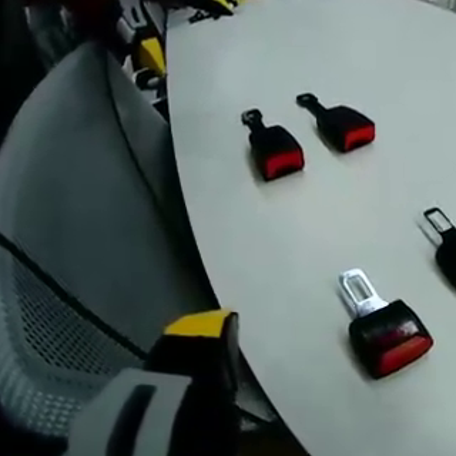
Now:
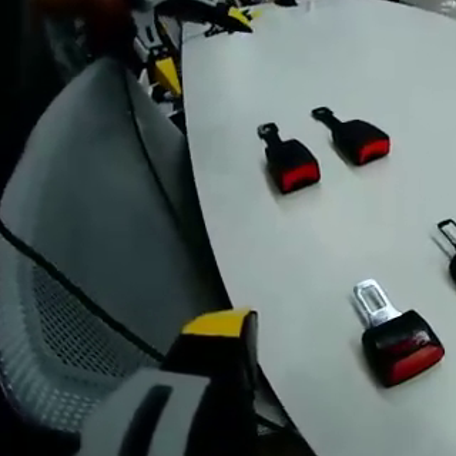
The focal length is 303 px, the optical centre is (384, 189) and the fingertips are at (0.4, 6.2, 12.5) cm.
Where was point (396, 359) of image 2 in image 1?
[384, 351]
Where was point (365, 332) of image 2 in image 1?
[352, 323]
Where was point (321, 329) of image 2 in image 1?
[306, 320]
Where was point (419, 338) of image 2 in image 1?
[407, 328]
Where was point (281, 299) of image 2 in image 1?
[265, 289]
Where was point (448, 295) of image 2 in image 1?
[434, 284]
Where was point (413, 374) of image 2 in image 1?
[402, 365]
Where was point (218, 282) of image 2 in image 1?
[200, 269]
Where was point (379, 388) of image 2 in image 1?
[368, 380]
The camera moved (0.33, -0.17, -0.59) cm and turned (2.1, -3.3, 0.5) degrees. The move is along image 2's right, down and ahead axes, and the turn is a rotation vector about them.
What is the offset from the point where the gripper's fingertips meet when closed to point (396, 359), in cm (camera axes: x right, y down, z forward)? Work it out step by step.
In image 1: (384, 351)
Lens distortion: too large to triangulate
Depth by eye ≈ 18.7 cm
Right of the camera ≈ 0.8 cm
Down from the camera ≈ 11.9 cm
From the fingertips = (right, down, depth) − fingertips = (0.8, 11.9, 18.7) − (0.4, 6.2, 12.5) = (0.4, 5.7, 6.2) cm
Between the fingers? no
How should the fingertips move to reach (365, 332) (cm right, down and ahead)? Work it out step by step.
In image 1: (352, 323)
Lens distortion: too large to triangulate
Depth by eye ≈ 20.8 cm
Right of the camera ≈ -1.4 cm
Down from the camera ≈ 10.7 cm
From the fingertips = (right, down, depth) − fingertips = (-1.4, 10.7, 20.8) − (0.4, 6.2, 12.5) = (-1.8, 4.5, 8.3) cm
Between the fingers? no
